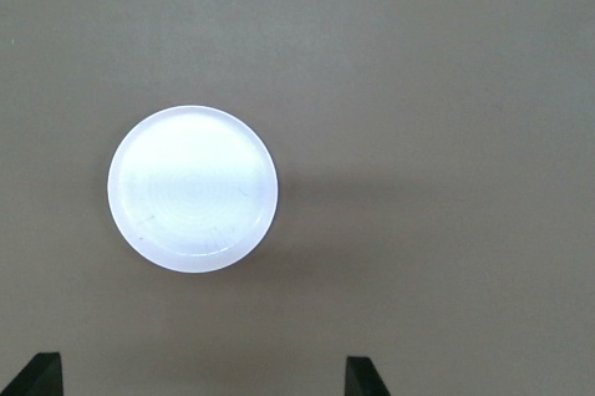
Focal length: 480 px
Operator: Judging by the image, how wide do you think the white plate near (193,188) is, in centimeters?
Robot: 18.6 centimeters
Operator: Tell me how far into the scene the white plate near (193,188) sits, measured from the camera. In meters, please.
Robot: 0.537 meters
